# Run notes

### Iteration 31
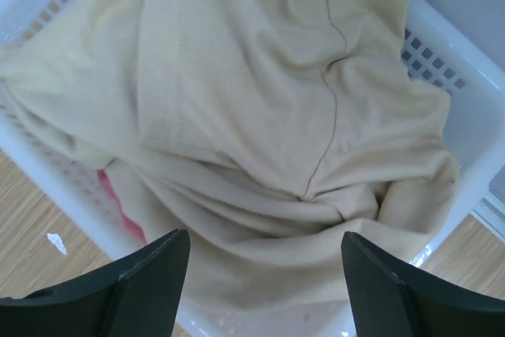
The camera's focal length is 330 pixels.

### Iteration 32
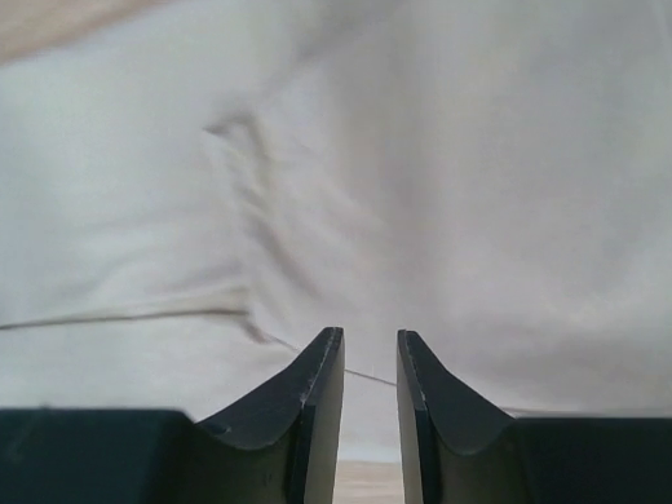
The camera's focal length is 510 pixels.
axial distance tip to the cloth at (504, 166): 8.4 cm.
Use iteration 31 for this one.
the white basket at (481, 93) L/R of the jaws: Right.
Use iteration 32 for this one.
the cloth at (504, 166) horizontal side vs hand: Right.
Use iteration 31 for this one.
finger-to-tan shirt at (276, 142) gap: 6.7 cm.
